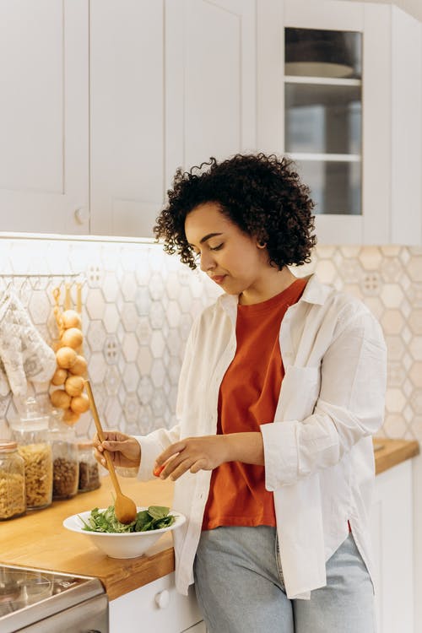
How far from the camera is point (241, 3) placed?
7.97 ft

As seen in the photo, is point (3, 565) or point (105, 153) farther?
point (105, 153)

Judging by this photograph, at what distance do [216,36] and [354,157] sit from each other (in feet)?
2.06

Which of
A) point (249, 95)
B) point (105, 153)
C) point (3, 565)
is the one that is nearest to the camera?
point (3, 565)

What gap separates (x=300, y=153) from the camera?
264 cm

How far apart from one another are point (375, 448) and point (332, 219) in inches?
28.6

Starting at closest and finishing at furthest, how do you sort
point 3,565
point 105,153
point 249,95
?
1. point 3,565
2. point 105,153
3. point 249,95

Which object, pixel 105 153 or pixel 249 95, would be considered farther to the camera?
pixel 249 95

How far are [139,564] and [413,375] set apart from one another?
159 cm

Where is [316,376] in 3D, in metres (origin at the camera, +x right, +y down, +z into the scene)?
(0.21, 0.12, 1.76)

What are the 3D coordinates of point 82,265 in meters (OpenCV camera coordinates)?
(-0.35, -0.14, 2.39)

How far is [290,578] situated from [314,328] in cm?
49

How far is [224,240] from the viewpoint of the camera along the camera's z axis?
1.83 metres

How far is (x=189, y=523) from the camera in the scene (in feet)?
5.91

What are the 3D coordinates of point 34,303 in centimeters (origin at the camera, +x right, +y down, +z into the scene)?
(-45, -3, 224)

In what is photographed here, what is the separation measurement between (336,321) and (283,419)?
0.23 m

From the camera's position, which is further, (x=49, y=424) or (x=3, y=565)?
(x=49, y=424)

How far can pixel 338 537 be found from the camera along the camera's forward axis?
5.77ft

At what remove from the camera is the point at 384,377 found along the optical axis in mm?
1772

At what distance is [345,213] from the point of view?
8.85 ft

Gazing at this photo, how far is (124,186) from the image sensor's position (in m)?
2.03

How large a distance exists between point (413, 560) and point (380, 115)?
1.45 meters

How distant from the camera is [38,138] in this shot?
178 cm
